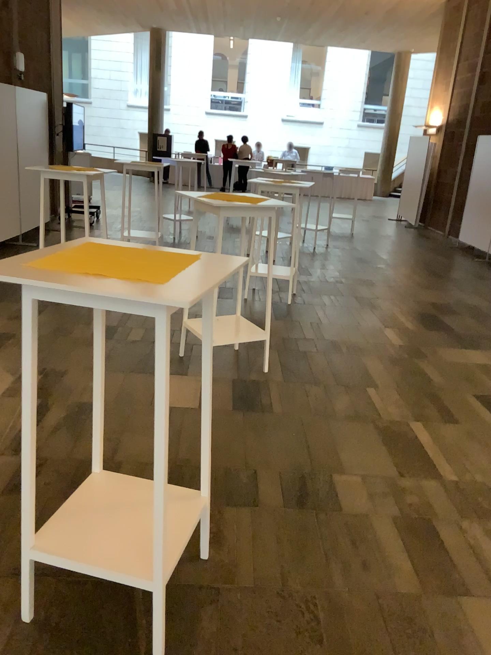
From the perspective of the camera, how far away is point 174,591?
194cm

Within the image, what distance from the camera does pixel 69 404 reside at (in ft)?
10.5

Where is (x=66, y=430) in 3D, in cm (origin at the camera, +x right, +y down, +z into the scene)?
(-96, 56, 290)

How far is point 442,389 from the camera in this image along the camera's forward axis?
3.81 m

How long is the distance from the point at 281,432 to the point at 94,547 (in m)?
1.52

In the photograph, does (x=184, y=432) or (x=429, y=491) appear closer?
(x=429, y=491)

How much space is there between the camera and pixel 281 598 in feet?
6.39

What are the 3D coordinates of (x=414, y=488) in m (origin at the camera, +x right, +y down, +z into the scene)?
(0.82, 0.80, 2.66)

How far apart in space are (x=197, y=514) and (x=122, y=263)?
94 cm

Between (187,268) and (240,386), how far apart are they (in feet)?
6.89

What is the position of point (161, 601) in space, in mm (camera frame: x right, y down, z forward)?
(-254, 817, 1615)

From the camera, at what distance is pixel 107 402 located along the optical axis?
3.12m

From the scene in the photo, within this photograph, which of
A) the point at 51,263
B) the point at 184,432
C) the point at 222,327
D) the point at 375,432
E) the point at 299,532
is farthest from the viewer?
the point at 222,327

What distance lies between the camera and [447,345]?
4629 mm

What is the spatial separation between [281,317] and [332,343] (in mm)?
655

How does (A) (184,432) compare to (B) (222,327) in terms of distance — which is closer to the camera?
(A) (184,432)

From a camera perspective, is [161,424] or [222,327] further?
[222,327]

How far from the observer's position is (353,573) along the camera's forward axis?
2.09m

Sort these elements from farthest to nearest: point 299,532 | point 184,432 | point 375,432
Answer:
point 375,432, point 184,432, point 299,532

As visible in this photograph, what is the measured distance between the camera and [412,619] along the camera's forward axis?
1907 millimetres

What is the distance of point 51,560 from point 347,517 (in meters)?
1.29

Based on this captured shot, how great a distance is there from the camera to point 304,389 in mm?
3641

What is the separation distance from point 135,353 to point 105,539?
2.40 m
